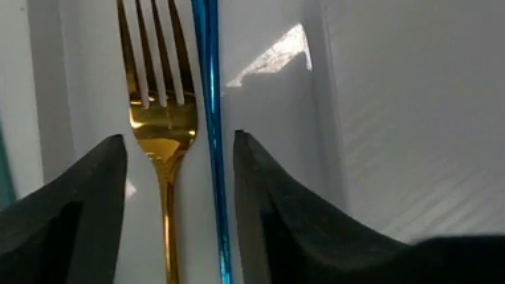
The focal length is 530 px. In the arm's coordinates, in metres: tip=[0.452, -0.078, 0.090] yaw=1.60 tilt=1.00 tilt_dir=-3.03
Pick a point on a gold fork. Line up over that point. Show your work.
Gold fork: pixel (162, 155)
Going straight down, the gripper lands at: (204, 145)
Gap right in the picture: about -0.016 m
Gap up in the picture: about -0.004 m
Picture right, in the arm's axes = (cos(yaw), sin(yaw)) = (cos(1.60), sin(1.60)) = (-0.029, 1.000)
Picture up, in the arm's axes = (-sin(yaw), cos(yaw)) = (-1.000, -0.029)
Move = gap right * picture right + gap up * picture up = -0.016 * (-0.029, 1.000) + (-0.004) * (-1.000, -0.029) = (0.004, -0.016) m
Goal = tip + move = (0.452, -0.078) + (0.004, -0.016) = (0.456, -0.094) m
Length of the move = sqrt(0.004^2 + (-0.016)^2) = 0.016 m
Lined up to begin with (within 0.02 m)? 0.016 < 0.02, so yes
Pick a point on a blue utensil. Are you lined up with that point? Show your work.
Blue utensil: pixel (208, 89)
Going straight down, the gripper lands at: (204, 145)
Gap right in the picture: about 0.002 m
Gap up in the picture: about 0.022 m
Picture right, in the arm's axes = (cos(yaw), sin(yaw)) = (cos(1.60), sin(1.60)) = (-0.029, 1.000)
Picture up, in the arm's axes = (-sin(yaw), cos(yaw)) = (-1.000, -0.029)
Move = gap right * picture right + gap up * picture up = 0.002 * (-0.029, 1.000) + 0.022 * (-1.000, -0.029) = (-0.022, 0.001) m
Goal = tip + move = (0.452, -0.078) + (-0.022, 0.001) = (0.430, -0.077) m
Length of the move = sqrt((-0.022)^2 + 0.001^2) = 0.022 m
Lined up (within 0.02 m)? 0.022 >= 0.02, so no
